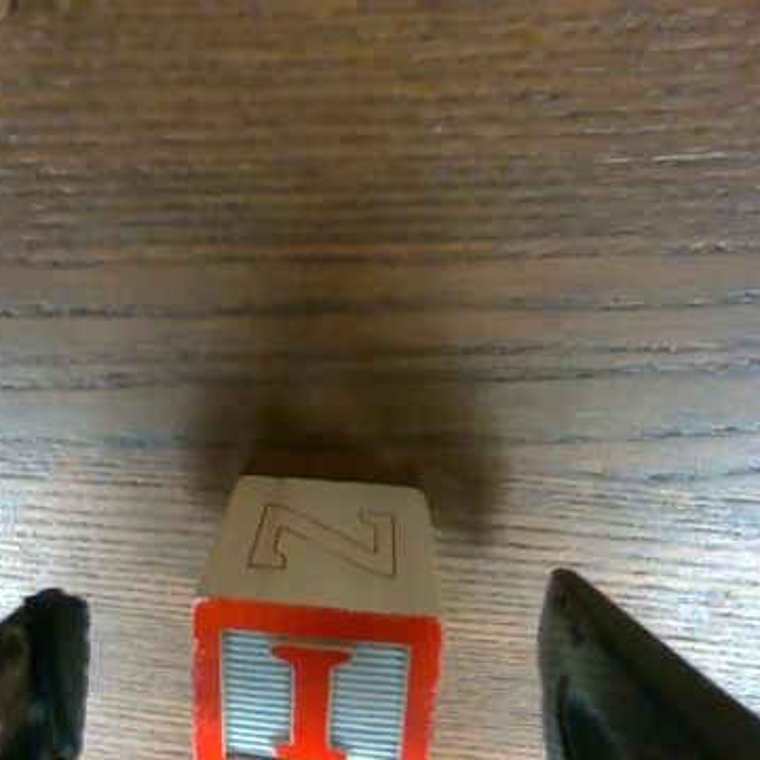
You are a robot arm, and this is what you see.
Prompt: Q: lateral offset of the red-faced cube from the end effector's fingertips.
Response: 0.4 centimetres right

